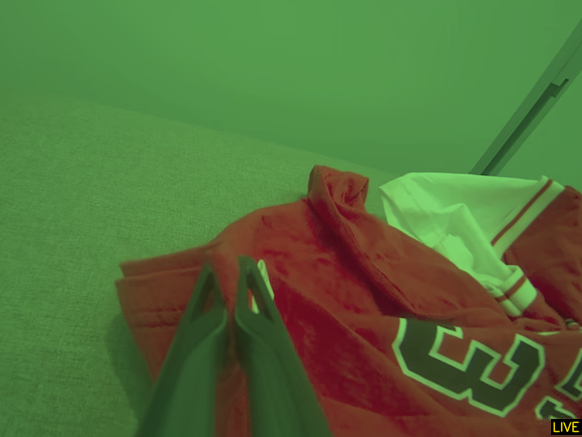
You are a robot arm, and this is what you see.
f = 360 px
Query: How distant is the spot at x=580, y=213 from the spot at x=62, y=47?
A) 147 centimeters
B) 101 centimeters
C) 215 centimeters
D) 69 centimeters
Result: D
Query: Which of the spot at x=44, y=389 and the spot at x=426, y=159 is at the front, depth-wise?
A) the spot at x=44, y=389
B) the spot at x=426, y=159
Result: A
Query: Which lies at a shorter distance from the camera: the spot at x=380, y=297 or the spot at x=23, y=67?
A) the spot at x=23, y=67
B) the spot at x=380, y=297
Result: B
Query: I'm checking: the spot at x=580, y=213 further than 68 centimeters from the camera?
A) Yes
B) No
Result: B
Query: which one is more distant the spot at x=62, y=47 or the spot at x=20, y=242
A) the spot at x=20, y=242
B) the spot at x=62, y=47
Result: B
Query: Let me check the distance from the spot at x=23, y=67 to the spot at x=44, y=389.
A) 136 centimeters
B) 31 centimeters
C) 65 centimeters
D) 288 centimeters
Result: C
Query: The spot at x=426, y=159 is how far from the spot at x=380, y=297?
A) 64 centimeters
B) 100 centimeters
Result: A
